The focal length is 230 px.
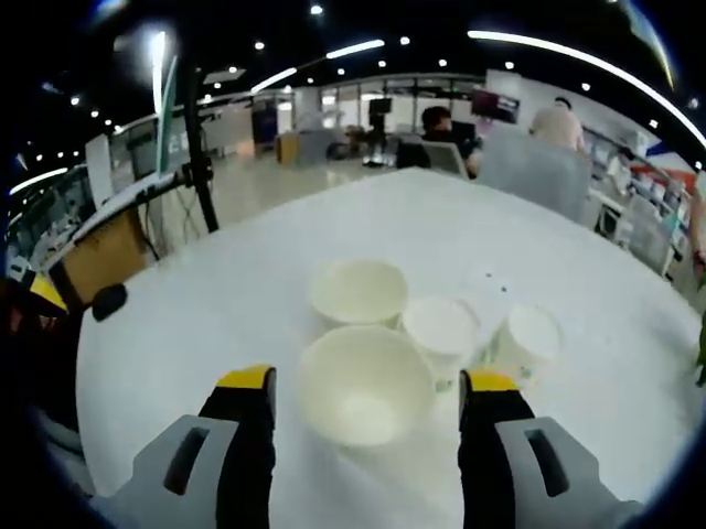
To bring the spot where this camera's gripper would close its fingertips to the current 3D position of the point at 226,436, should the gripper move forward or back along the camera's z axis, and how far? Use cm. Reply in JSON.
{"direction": "back", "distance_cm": 7.7}

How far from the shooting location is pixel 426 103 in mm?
4397

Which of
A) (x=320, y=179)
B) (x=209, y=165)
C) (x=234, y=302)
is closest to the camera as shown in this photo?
(x=234, y=302)

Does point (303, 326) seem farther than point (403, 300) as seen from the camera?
Yes

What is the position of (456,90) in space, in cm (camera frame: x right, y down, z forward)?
(209.4, -407.9, 392.9)

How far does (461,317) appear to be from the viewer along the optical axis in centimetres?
14.1

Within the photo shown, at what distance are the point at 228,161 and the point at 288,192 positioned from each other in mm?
3167

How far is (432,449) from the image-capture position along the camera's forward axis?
13.2cm

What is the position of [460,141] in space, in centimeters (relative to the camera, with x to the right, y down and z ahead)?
(79.2, -105.0, 162.1)

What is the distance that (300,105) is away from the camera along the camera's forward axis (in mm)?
4573

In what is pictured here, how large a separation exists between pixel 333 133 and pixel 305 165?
1.027 metres

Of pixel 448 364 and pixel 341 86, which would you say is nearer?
pixel 448 364

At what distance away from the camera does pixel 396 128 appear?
4.908m

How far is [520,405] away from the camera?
64mm

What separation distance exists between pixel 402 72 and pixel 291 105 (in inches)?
110.40

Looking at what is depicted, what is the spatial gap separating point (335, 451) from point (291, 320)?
0.146 meters

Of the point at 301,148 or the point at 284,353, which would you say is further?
the point at 301,148

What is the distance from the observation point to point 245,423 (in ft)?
0.191

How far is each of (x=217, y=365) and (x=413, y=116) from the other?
6.030 meters

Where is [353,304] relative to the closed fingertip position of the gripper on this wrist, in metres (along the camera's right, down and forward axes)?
(-0.019, -0.031, 0.029)

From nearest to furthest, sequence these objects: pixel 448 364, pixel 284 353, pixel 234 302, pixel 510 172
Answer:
pixel 448 364, pixel 284 353, pixel 234 302, pixel 510 172

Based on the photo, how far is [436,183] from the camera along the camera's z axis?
72.7 cm

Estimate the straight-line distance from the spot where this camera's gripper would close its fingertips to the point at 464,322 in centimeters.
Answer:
5.7

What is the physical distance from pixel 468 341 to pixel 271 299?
0.732 ft

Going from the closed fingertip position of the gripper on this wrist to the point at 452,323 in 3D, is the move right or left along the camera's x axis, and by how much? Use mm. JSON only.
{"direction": "right", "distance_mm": 43}

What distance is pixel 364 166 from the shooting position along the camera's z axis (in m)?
4.540

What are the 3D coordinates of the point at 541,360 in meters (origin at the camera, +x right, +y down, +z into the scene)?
(0.116, 0.061, 0.113)
